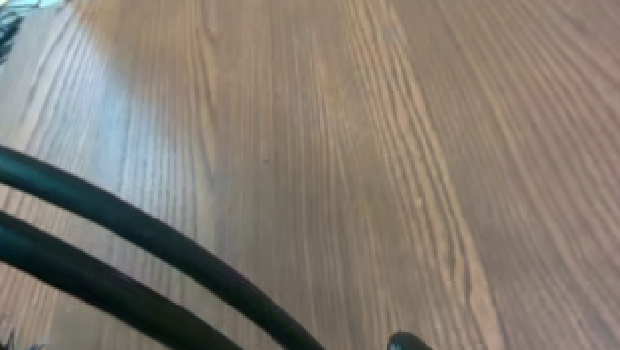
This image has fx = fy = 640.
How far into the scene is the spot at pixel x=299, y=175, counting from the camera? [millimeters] approximately 463 millimeters
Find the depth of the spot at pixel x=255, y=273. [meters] approximately 0.416 meters
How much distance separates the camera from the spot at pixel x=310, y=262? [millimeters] approximately 413 millimeters
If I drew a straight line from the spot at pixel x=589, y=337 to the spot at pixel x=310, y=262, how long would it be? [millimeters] approximately 153 millimeters
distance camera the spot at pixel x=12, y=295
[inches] approximately 17.9 inches
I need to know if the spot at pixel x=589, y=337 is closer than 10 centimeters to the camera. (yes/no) no
